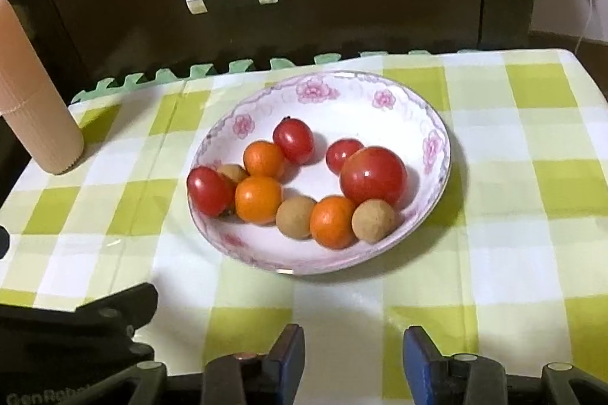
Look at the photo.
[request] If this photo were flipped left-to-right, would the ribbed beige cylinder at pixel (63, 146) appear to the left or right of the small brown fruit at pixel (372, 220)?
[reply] right
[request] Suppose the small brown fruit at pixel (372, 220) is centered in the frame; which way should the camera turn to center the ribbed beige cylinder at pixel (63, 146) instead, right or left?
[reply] left
